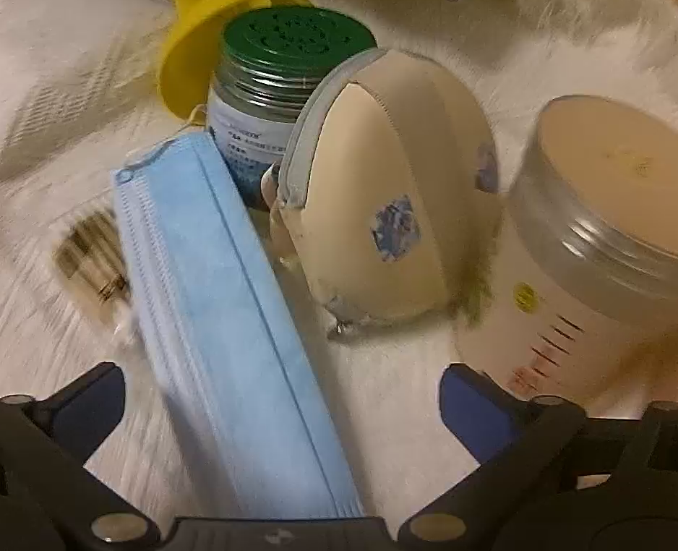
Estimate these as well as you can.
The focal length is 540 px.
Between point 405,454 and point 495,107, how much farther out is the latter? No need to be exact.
12 cm

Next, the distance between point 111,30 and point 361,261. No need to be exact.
21 cm

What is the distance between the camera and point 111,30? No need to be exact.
27 cm

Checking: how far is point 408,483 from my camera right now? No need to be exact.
18 cm

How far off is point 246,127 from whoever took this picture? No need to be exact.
20 cm

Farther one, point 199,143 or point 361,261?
point 199,143

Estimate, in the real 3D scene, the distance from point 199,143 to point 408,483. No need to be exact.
15 cm

